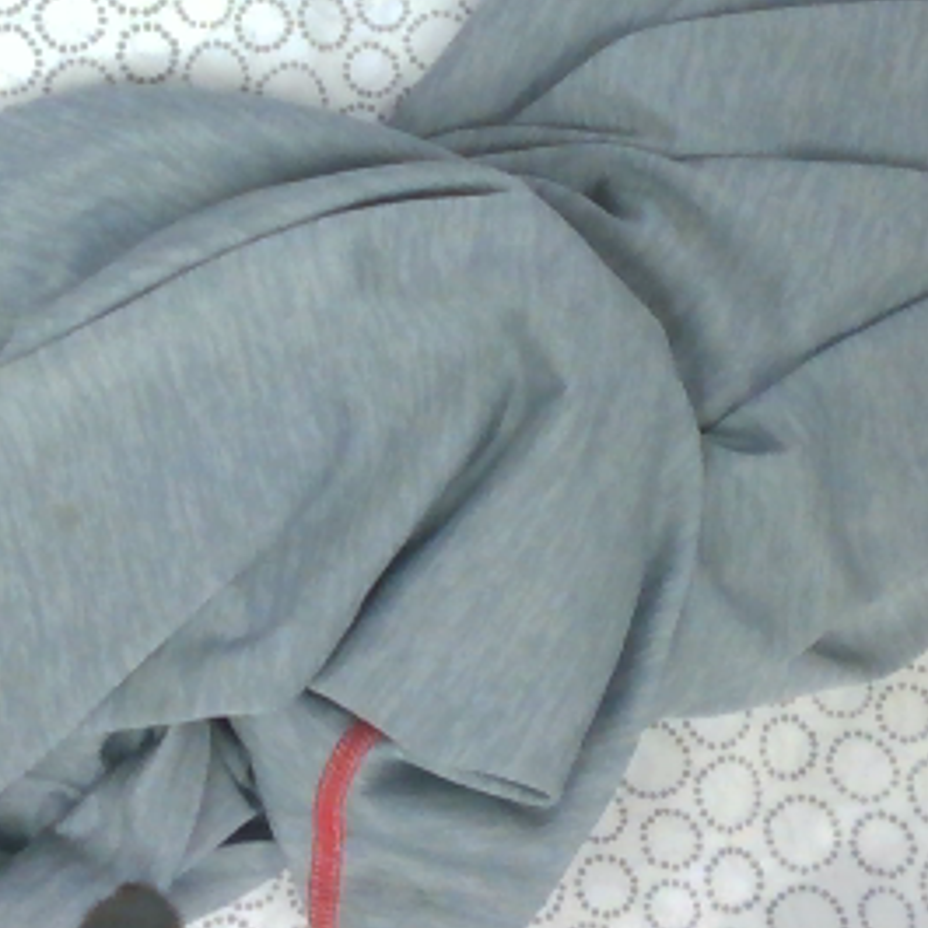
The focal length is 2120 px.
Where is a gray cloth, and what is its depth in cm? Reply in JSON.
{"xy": [873, 239], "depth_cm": 46.6}
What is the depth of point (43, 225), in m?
0.466
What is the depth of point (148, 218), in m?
0.467
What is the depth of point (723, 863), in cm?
48.4
